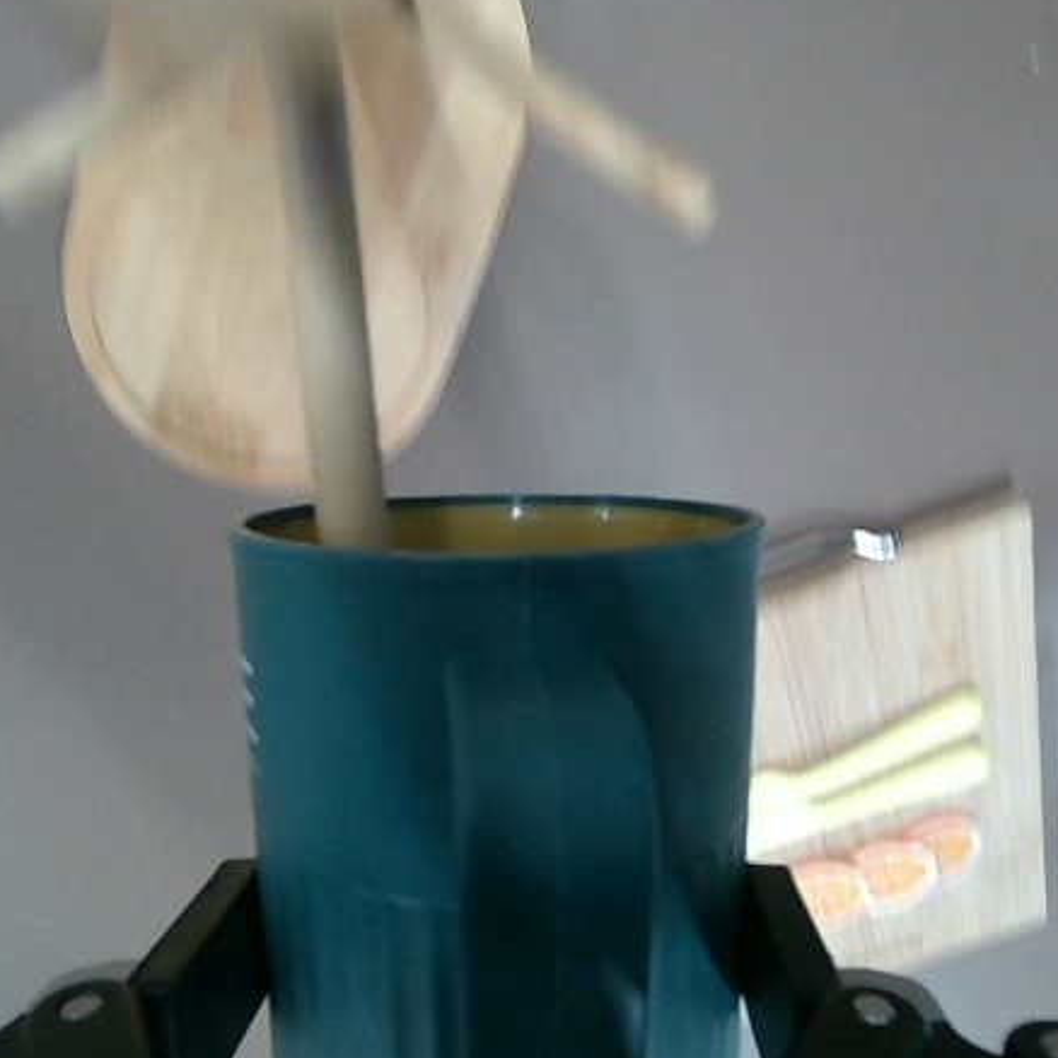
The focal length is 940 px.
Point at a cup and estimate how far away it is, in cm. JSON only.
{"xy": [496, 786], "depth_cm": 10.2}
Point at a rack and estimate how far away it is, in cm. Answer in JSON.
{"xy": [245, 254], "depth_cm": 33.0}
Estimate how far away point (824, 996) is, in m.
0.115
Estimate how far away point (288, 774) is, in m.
0.113
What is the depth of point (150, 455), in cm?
37.3
